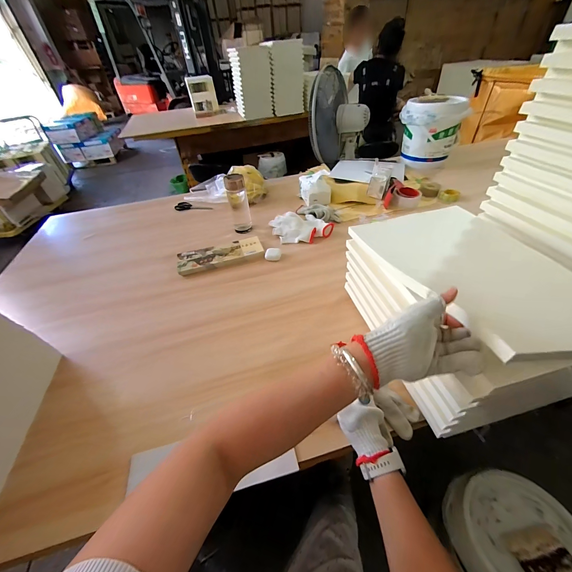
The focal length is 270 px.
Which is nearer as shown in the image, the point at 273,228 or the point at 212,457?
the point at 212,457

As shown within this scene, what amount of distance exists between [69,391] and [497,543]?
95.5cm

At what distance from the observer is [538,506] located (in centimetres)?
60.1

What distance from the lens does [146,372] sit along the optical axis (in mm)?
562

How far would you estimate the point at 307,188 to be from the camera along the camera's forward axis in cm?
102.4

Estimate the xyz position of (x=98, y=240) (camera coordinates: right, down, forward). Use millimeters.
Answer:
(-669, -164, 959)

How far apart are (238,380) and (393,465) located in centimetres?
31.4

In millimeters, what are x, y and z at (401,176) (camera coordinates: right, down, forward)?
(495, -467, 1135)

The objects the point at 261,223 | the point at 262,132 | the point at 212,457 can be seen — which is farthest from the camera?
the point at 262,132

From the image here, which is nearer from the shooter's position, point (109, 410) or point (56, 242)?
point (109, 410)

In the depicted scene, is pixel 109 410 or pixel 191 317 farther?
pixel 191 317

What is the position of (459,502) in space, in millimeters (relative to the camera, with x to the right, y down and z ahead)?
(411, 512, 614)

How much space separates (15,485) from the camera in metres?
0.42

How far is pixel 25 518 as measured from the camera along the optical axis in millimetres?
395

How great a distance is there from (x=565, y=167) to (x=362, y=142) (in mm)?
1910

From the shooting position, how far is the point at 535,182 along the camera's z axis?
1.705ft

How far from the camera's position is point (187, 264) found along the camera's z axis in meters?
0.79

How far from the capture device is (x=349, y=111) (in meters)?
1.26

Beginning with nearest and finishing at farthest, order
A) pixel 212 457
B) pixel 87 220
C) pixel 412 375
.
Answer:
pixel 212 457
pixel 412 375
pixel 87 220

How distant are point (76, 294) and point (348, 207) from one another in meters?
0.95

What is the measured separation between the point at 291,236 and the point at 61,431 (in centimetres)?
72.1

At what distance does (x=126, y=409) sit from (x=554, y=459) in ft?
5.22

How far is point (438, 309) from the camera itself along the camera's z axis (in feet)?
0.94
